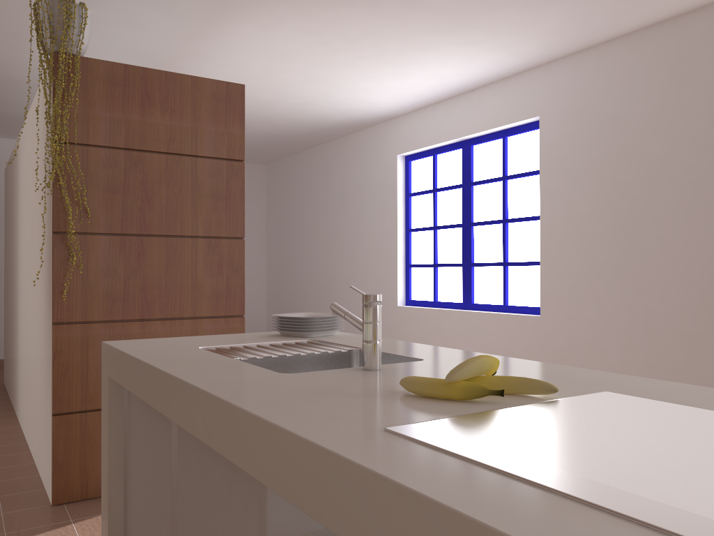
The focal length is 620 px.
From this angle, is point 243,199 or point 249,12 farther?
point 249,12

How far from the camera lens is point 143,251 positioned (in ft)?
9.60

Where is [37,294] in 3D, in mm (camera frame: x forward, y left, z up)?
(3268, 1690, -138)

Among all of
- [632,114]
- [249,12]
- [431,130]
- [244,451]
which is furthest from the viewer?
[431,130]

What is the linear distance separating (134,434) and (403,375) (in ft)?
3.06

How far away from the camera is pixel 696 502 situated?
57cm

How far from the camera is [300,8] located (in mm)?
3449

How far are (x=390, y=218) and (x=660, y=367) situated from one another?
2.94m

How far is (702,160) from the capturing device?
11.3 ft

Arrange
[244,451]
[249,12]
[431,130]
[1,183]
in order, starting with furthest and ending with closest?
1. [1,183]
2. [431,130]
3. [249,12]
4. [244,451]

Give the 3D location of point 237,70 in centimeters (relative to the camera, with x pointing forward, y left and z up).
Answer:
(450, 87, 144)

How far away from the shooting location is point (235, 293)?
3.17m

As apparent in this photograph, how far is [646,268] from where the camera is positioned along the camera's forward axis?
373cm

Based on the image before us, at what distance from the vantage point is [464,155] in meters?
5.23

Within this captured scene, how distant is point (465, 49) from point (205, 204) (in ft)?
6.94

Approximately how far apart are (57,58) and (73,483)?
6.18 feet

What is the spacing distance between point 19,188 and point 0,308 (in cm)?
303

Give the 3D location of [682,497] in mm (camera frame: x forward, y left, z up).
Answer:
(588, -309, -218)

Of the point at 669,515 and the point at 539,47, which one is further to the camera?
the point at 539,47

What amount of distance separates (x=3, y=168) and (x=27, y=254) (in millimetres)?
3632

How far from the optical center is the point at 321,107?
18.1 ft

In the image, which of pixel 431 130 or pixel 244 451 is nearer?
pixel 244 451

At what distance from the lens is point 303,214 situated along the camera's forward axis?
7.48m
